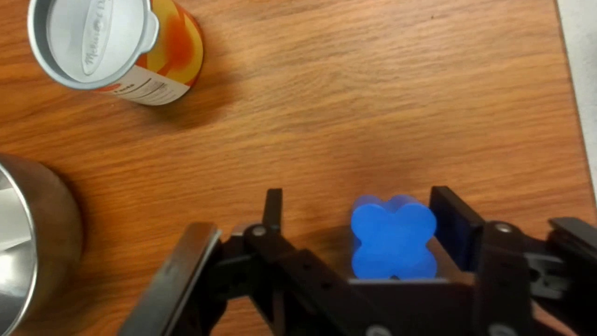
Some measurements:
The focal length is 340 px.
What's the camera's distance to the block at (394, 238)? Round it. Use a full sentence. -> The z-distance from the camera to the block at (394, 238) is 15 cm.
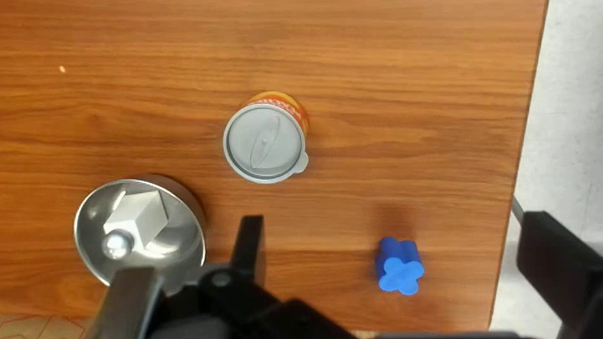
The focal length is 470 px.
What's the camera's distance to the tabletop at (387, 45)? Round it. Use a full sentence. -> The z-distance from the camera to the tabletop at (387, 45) is 39 cm.
